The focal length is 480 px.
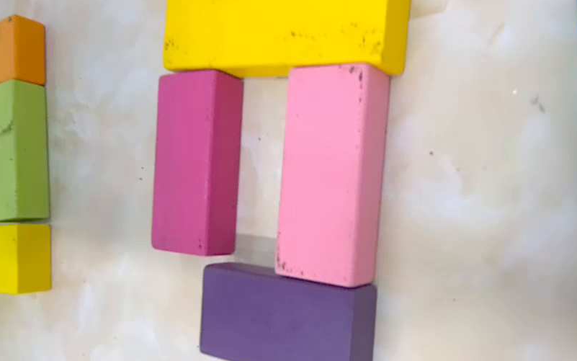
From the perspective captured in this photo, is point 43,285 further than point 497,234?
Yes

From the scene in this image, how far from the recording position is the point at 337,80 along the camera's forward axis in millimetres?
145

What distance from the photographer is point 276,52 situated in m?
0.161

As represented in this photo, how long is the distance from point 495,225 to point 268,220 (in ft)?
0.268

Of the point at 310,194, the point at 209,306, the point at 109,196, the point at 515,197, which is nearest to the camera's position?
the point at 515,197

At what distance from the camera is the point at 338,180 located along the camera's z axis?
14.2 cm

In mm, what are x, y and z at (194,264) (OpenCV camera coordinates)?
(-35, 32, 198)

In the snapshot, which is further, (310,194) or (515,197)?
(310,194)

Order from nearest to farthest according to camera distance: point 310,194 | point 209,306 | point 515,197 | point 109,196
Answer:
1. point 515,197
2. point 310,194
3. point 209,306
4. point 109,196

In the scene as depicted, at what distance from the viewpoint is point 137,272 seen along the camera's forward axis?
0.714 ft

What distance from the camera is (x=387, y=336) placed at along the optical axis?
0.144 m

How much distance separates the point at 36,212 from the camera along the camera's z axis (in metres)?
0.252

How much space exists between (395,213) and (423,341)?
37mm

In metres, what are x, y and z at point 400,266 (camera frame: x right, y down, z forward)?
(0.035, 0.025, 0.144)

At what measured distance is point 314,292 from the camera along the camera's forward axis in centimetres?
14.4

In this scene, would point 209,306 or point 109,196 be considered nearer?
point 209,306

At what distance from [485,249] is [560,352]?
3.2 cm

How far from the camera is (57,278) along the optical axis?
0.250m

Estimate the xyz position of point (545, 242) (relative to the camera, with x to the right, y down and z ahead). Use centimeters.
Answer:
(6.9, 1.5, 11.9)

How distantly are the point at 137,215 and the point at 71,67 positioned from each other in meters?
0.079

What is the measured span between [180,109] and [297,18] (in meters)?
0.055

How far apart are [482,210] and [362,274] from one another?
39 mm

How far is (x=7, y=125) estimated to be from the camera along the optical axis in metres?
0.255
